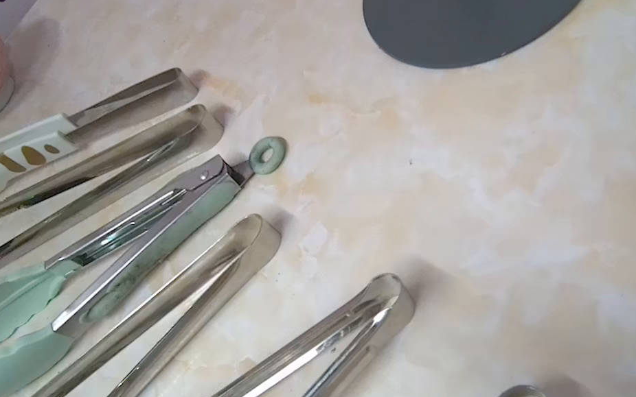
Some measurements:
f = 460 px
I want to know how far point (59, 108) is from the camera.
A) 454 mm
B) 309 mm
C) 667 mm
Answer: A) 454 mm
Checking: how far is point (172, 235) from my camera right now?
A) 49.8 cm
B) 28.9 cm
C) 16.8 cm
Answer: B) 28.9 cm
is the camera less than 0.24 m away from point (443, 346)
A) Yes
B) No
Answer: A) Yes
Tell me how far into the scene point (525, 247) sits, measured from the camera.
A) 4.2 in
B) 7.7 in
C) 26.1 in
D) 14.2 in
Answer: B) 7.7 in
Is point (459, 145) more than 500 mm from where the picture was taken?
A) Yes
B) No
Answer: B) No
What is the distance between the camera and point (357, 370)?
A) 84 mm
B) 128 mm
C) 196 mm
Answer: C) 196 mm
